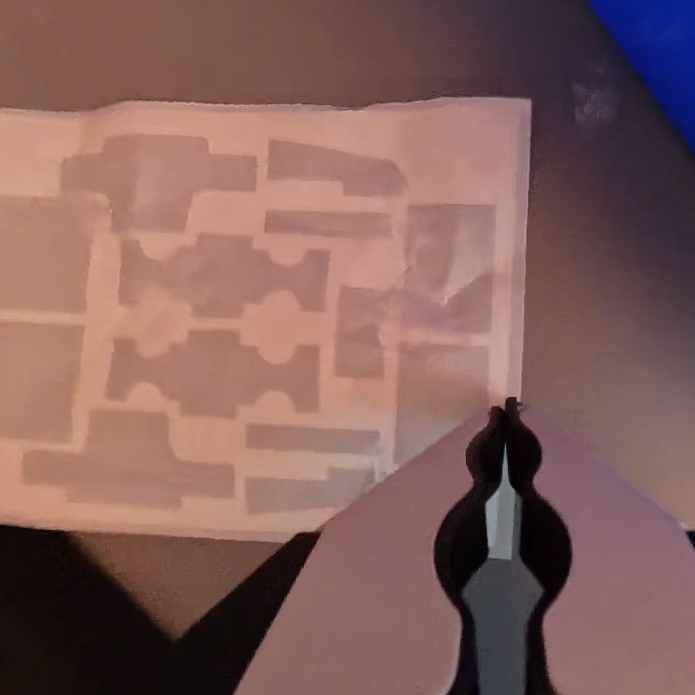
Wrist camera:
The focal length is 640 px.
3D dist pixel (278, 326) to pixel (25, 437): 3 inches
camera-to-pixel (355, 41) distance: 7 inches
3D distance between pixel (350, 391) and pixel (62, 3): 5 inches
